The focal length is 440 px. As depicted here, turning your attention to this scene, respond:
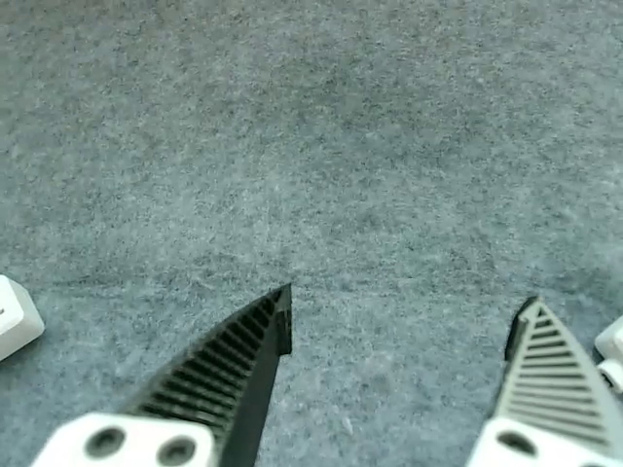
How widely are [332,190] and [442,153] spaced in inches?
2.30

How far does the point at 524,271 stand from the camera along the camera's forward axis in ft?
0.635

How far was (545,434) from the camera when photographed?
0.074m

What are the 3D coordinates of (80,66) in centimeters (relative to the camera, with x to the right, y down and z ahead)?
(-13.9, -10.0, 26.6)

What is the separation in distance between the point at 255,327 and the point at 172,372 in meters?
0.025

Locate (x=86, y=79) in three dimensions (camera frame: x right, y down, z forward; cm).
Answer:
(-13.3, -9.1, 26.2)

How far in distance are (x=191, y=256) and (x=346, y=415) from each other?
0.100m

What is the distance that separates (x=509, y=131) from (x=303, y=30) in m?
0.132

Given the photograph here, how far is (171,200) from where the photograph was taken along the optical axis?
0.733ft

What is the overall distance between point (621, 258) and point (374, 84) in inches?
5.74

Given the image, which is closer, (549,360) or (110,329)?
(549,360)

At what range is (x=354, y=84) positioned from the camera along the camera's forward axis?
0.798ft

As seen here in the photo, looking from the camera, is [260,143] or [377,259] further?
[260,143]

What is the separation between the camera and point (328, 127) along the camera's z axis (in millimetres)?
233

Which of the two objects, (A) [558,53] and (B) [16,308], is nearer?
(B) [16,308]

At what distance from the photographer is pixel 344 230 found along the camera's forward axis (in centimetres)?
20.9

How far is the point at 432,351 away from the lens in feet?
0.604

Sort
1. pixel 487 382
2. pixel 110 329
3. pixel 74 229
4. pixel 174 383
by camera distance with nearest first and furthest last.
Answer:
pixel 174 383 < pixel 487 382 < pixel 110 329 < pixel 74 229

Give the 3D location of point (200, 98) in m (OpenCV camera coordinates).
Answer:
(-0.062, -0.076, 0.248)

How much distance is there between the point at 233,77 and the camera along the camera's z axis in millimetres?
253

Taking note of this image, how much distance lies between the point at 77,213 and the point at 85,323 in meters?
0.058

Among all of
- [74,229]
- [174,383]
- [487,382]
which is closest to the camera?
[174,383]

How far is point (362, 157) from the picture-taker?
224 millimetres
